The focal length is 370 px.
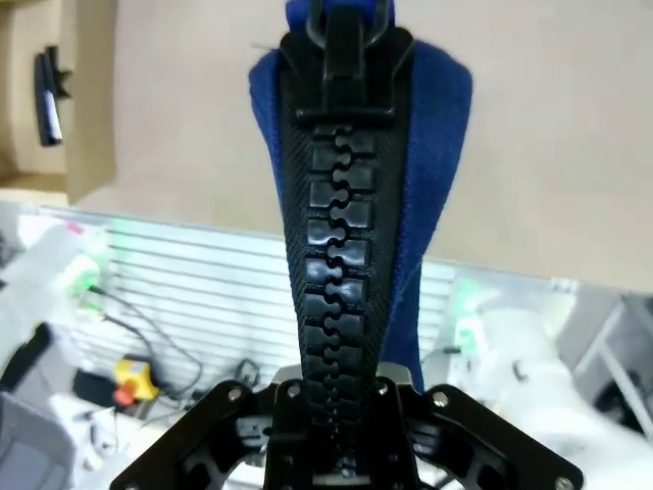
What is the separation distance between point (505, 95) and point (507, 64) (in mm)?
30

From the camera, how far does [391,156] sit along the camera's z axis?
0.072 m

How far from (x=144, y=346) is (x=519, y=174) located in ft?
2.384

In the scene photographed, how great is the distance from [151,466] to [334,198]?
0.080 metres

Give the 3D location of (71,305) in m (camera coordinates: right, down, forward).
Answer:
(-0.455, 0.093, 0.552)

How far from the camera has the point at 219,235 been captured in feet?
1.844

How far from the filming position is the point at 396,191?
7.4 cm

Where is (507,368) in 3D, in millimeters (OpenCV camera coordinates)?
(254, 160, 463)

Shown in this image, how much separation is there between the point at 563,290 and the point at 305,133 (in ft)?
2.085

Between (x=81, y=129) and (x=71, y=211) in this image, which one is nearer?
(x=81, y=129)

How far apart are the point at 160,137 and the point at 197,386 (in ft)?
1.864

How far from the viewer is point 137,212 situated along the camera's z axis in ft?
1.288

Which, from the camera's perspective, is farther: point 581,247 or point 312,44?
point 581,247

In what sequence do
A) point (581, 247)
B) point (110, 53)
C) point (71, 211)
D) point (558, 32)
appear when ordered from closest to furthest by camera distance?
point (558, 32), point (110, 53), point (581, 247), point (71, 211)

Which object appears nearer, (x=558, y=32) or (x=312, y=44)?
(x=312, y=44)

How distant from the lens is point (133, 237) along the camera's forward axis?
1.885ft

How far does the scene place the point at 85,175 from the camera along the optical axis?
31.1 centimetres

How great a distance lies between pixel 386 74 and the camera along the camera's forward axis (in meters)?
0.072

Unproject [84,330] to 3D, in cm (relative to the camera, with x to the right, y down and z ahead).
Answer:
(-53.9, 17.0, 69.5)

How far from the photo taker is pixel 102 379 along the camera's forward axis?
760mm

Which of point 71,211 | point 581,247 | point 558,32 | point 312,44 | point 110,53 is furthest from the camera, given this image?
point 71,211

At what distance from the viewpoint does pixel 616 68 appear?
263 mm

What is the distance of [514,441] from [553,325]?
0.608 meters
